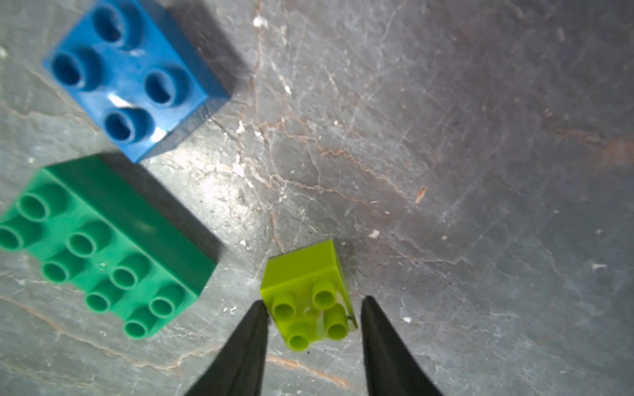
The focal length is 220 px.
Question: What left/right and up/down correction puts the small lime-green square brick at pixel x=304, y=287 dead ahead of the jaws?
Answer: Left 0.3 centimetres, up 1.7 centimetres

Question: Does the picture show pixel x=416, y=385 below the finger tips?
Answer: Yes

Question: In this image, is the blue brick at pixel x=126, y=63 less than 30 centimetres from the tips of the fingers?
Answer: Yes

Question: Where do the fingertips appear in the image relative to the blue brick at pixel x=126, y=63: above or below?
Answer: Below

